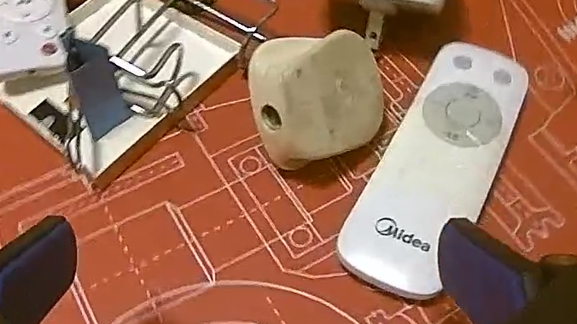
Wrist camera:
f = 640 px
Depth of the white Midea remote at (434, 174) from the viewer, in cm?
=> Close to 21.7 cm.
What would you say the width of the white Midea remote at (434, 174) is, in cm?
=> roughly 4.0 cm
